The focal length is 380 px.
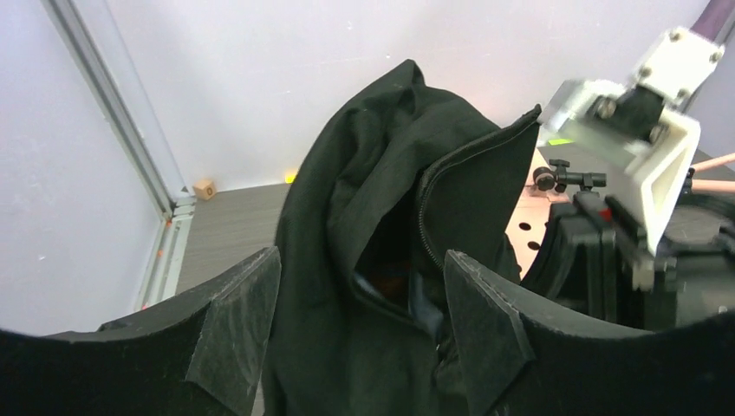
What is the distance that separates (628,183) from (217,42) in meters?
0.65

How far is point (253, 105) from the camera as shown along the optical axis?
27.50 inches

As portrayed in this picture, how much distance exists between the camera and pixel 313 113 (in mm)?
732

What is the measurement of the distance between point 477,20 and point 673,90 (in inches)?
25.14

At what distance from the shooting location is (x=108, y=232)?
0.58 metres

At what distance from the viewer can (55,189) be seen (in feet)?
1.57

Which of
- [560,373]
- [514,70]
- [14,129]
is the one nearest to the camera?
[560,373]

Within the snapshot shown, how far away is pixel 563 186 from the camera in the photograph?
649mm

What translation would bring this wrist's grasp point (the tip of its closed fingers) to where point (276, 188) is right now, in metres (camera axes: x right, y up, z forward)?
(-0.186, 0.061, 0.635)

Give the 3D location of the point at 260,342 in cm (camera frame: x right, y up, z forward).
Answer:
(-3.5, -4.4, 12.2)

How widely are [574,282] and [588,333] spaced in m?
0.10

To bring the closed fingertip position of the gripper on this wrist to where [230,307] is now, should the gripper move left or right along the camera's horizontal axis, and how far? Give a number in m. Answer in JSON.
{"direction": "left", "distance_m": 0.032}

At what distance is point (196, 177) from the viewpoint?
0.77 m

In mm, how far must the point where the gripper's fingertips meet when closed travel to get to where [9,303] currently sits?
448

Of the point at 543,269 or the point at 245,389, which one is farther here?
the point at 543,269

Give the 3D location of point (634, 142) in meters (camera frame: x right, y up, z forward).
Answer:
(0.103, 0.026, 0.144)

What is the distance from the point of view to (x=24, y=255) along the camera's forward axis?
0.41 meters

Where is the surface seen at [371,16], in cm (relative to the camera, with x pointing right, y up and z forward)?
(0.7, 33.3, 64.3)

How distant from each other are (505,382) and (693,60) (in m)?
0.13

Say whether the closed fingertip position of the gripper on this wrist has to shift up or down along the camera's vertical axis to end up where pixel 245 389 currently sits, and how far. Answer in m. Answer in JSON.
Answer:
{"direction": "down", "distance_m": 0.035}

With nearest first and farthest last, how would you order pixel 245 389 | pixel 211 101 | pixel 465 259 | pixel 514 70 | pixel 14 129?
pixel 245 389
pixel 465 259
pixel 14 129
pixel 211 101
pixel 514 70

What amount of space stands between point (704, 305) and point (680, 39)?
0.325 ft

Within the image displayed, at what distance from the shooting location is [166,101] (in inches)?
26.10

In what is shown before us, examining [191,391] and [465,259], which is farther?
[465,259]

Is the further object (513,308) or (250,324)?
(250,324)

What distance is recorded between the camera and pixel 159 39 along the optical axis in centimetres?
60.0

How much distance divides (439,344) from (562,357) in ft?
0.56
